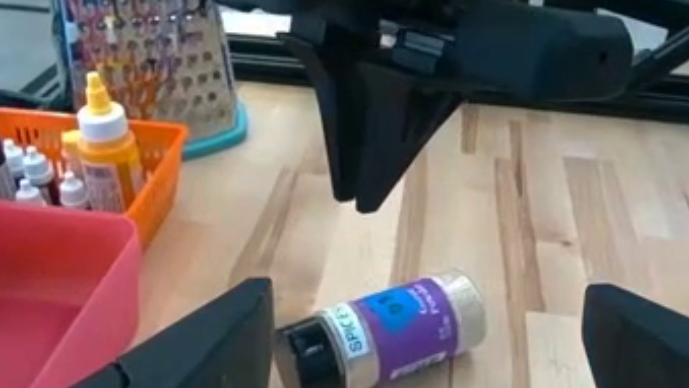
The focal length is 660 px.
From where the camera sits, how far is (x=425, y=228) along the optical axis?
48.0cm

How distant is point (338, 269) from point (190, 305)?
0.098 meters

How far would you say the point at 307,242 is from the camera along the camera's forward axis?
0.465m

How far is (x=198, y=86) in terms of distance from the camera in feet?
1.758

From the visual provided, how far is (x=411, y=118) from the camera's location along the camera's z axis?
0.904 ft

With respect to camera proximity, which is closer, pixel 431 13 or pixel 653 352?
pixel 653 352

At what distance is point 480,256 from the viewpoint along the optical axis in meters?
0.455

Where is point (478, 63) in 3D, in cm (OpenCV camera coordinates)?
(4.5, -4.3, 21.8)

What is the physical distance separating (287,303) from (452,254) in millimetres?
120

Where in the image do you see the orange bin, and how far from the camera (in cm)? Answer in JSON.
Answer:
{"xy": [155, 145], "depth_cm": 48.6}

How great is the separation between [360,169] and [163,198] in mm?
213

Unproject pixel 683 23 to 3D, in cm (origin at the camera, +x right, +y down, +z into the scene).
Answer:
(40.8, -20.5, 76.9)

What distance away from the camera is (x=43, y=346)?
1.256 feet

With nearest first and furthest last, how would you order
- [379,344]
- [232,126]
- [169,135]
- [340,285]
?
[379,344] < [340,285] < [169,135] < [232,126]

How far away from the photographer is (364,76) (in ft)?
0.882

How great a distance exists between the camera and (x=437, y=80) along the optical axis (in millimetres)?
240

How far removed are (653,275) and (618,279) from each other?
27 millimetres

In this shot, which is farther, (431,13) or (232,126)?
(232,126)
